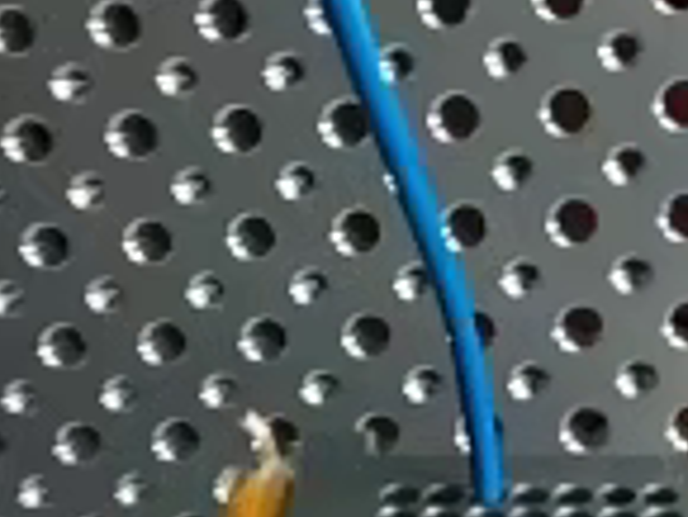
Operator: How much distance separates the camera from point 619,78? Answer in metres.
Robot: approximately 0.246 m
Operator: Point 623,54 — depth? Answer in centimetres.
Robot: approximately 24.9 cm
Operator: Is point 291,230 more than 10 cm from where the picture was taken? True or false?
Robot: true
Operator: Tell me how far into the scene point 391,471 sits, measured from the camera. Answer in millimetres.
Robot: approximately 124 mm
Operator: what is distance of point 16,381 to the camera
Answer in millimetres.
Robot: approximately 288 mm
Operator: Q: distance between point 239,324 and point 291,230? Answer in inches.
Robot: approximately 0.9 in
